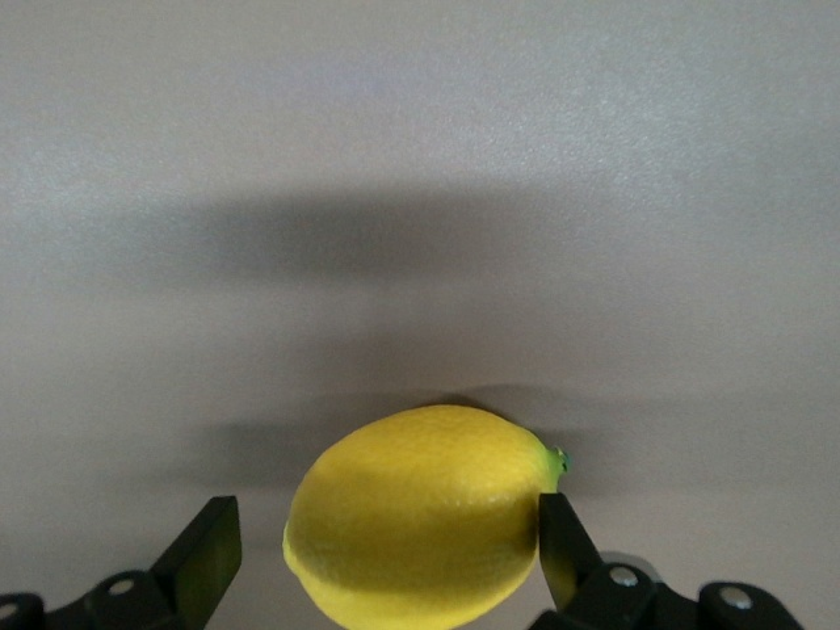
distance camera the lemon It's roughly 133 mm from the lens.
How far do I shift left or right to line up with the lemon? My estimate is 7 mm to the right.
